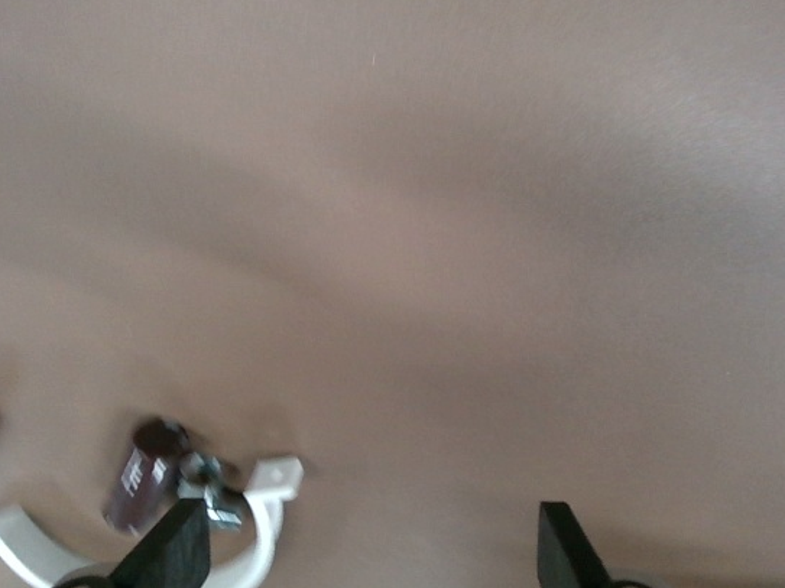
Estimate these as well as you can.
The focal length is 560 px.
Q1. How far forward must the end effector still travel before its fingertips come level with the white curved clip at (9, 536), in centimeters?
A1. Approx. 14.7 cm.

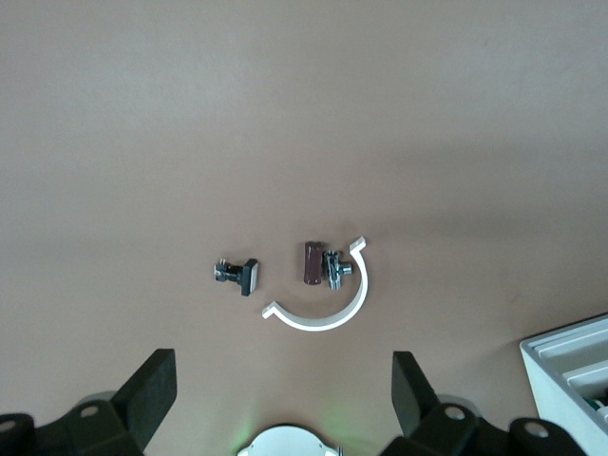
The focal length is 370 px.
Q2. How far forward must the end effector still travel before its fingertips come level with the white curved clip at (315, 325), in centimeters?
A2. Approx. 41.5 cm.

